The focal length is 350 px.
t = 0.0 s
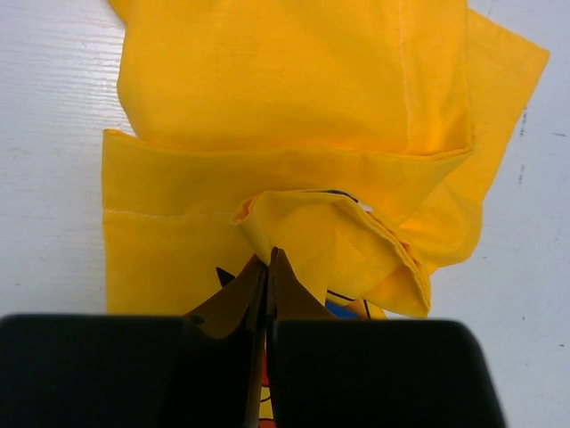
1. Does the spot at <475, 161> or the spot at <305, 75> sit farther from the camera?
The spot at <475, 161>.
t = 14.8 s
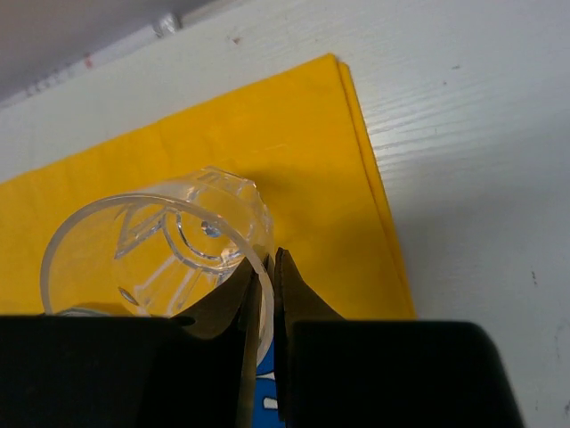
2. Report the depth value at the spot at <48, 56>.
Roughly 0.278 metres.
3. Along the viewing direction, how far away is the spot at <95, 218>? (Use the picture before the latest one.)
Roughly 0.184 metres.
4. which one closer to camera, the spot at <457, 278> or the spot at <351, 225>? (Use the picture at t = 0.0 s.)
The spot at <351, 225>.
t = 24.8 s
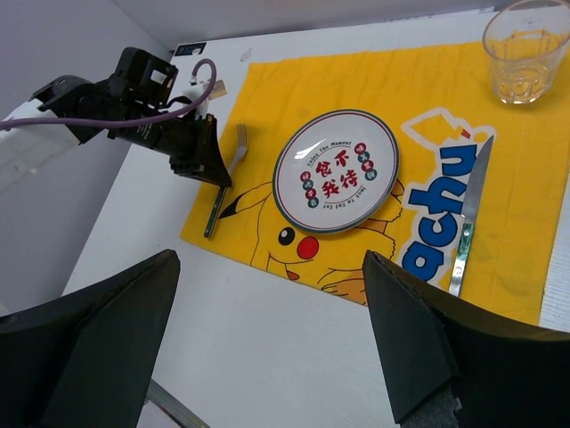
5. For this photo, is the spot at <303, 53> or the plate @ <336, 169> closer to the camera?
The plate @ <336, 169>.
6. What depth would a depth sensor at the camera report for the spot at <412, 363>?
Roughly 0.095 metres.
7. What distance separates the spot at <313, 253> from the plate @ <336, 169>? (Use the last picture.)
Roughly 0.132 metres.
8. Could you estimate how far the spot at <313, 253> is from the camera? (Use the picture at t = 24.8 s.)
Roughly 0.508 metres.
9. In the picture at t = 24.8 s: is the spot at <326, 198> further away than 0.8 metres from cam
No.
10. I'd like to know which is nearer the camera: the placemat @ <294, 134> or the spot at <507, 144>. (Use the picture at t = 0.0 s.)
The placemat @ <294, 134>.
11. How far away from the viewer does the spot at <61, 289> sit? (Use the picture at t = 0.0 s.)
Roughly 0.190 metres.
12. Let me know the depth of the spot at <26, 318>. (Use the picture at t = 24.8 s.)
Roughly 0.074 metres.
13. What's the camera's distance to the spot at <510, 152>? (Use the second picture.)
Roughly 0.197 metres.
